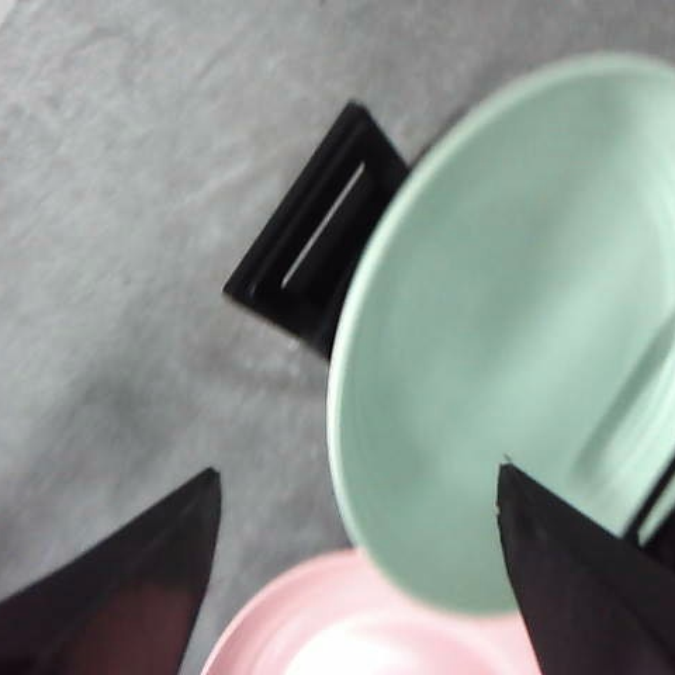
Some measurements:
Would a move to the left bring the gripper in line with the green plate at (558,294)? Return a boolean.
false
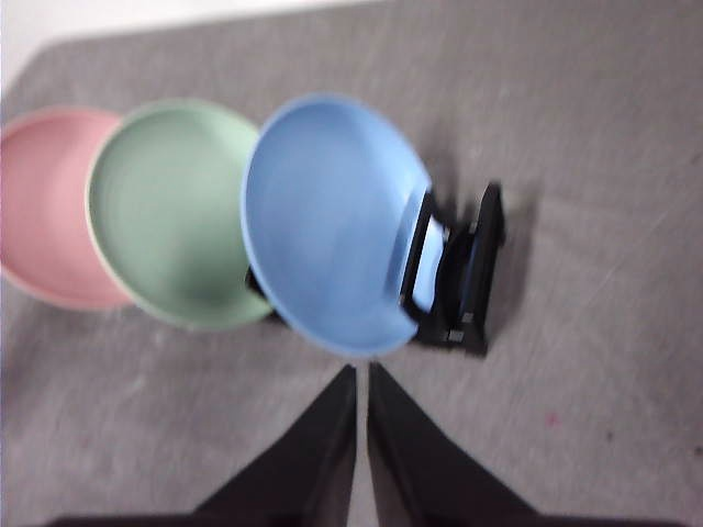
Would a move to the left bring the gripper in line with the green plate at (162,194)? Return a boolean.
true
